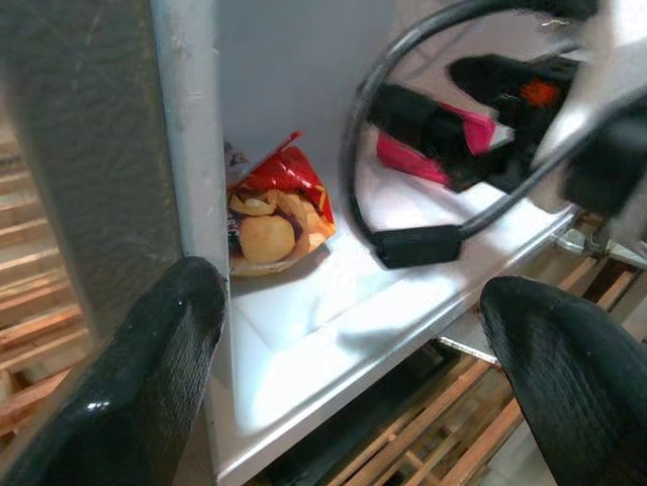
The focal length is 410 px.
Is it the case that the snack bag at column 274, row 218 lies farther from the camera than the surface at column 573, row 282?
no
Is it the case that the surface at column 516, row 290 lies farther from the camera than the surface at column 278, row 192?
no
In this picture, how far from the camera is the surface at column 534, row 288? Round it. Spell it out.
eight centimetres
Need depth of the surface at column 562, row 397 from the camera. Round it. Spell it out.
seven centimetres
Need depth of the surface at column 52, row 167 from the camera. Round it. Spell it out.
seven centimetres
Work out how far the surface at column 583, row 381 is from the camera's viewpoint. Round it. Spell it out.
six centimetres
